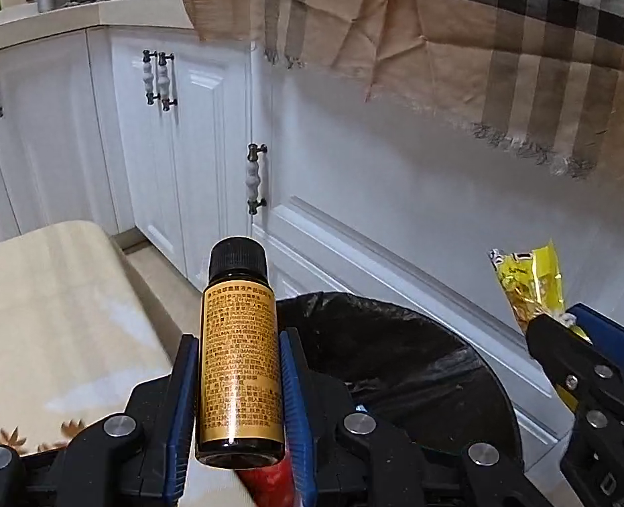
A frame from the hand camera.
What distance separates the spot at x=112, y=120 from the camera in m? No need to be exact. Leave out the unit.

0.99

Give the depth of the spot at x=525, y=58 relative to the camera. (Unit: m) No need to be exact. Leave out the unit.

0.26

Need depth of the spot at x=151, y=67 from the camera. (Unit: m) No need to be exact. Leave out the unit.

0.72

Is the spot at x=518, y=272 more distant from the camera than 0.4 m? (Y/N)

N

